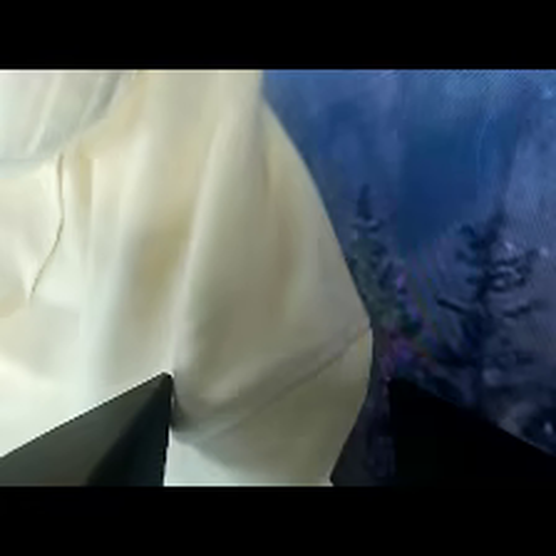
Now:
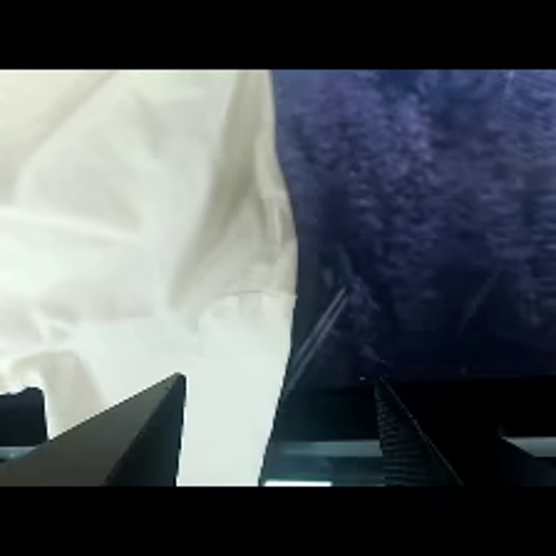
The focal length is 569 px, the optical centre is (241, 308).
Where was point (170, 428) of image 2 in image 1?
on the gripper
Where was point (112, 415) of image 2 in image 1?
on the gripper
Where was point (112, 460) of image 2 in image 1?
on the gripper
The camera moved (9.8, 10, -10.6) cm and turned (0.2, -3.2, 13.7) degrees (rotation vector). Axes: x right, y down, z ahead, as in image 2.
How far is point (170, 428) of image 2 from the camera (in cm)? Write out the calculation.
Same point in image 1: it moves with the camera, so can't triangulate
Depth ~ 15.3 cm
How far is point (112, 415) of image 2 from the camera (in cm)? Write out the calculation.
Same point in image 1: it moves with the camera, so can't triangulate
Depth ~ 13.4 cm
